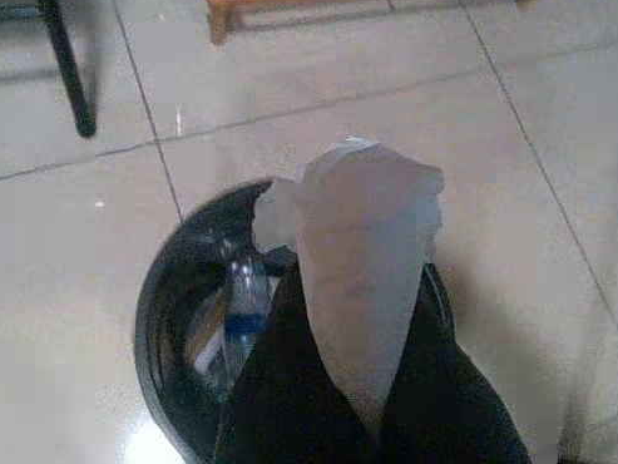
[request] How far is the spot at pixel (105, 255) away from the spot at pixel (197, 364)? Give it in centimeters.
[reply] Around 18.1 centimeters.
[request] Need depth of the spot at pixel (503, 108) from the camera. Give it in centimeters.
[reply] It's about 81.9 centimeters away.
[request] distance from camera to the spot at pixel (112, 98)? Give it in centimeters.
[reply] It's roughly 68.4 centimeters from the lens.
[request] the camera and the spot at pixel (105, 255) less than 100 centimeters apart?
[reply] yep
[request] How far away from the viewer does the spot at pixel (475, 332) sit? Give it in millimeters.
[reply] About 699 millimeters.
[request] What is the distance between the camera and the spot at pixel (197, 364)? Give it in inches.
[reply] Estimated at 23.0 inches.
